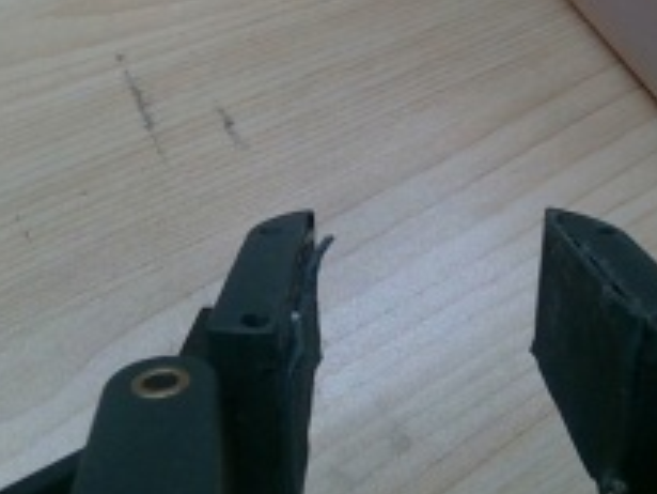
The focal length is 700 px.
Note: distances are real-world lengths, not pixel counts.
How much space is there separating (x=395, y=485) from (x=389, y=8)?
144 millimetres

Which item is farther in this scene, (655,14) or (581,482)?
(655,14)

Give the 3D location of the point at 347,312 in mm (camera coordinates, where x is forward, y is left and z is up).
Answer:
(183, -5, -17)

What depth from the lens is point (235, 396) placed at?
0.076 m

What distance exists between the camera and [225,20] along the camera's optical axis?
219 millimetres

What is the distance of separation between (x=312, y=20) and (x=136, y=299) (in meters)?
0.102

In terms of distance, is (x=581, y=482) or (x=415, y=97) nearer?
(x=581, y=482)

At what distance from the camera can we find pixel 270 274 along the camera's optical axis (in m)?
0.086

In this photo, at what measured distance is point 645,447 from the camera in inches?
3.00

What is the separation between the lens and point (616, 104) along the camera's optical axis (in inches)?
8.11

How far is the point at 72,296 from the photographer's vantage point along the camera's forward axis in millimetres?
186

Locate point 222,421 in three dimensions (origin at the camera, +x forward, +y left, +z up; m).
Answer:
(0.072, 0.011, -0.018)

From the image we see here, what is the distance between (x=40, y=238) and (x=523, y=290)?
132mm

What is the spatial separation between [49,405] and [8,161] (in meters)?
0.072

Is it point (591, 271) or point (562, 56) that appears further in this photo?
point (562, 56)

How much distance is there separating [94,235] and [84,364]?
35 mm

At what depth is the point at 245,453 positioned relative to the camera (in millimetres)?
78

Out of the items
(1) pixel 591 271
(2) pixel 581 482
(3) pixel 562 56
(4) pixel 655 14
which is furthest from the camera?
(3) pixel 562 56

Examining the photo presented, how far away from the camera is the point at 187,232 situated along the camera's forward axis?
7.57 inches

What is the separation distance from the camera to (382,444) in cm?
17.1

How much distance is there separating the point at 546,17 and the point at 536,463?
0.449 ft

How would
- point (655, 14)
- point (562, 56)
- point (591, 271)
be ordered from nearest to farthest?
point (591, 271) → point (655, 14) → point (562, 56)

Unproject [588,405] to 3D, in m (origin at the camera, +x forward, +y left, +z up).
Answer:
(0.085, -0.032, -0.020)
